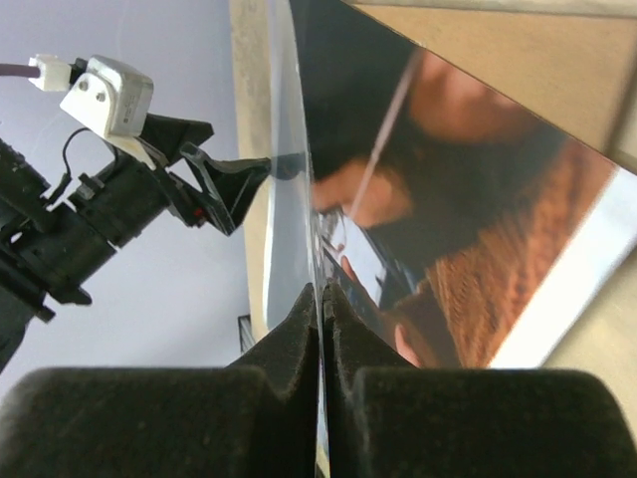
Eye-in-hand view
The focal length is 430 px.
Tell me the distance from the viewpoint to the surface at [596, 35]. roughly 5.1 inches
Which one's nearer, the surface at [174, 92] or the surface at [487, 246]? the surface at [487, 246]
From where this photo was taken, how far away is the surface at [193, 214]? roughly 15.1 inches
Tell me which of the surface at [34, 47] and the surface at [190, 256] is more distant from the lens. the surface at [190, 256]
what depth is the surface at [256, 40] at roughly 15.6 inches
Calculate the distance from the surface at [190, 256] to the surface at [174, 92]. roughly 8.8 inches
